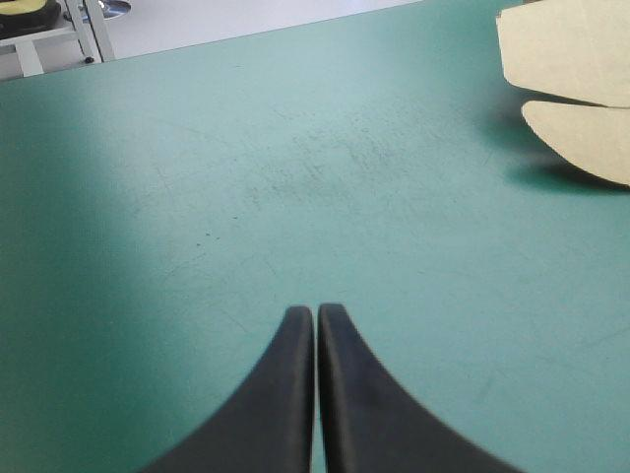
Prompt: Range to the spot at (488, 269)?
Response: 36.7 centimetres

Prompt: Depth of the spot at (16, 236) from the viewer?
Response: 41.7 centimetres

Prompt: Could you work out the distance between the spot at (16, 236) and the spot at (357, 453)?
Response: 43.8 centimetres

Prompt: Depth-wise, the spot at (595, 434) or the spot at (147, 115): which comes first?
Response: The spot at (595, 434)

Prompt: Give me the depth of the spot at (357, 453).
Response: 6.1 centimetres

